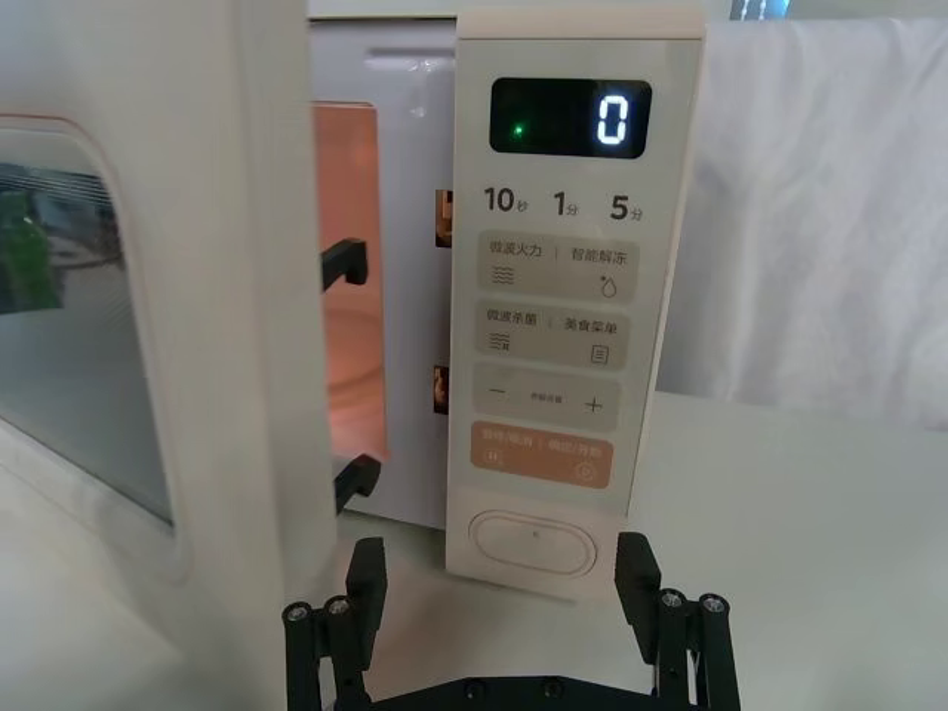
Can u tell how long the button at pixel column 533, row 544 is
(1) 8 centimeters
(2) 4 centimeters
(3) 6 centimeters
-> 3
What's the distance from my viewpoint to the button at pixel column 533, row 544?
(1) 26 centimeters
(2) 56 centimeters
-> 1
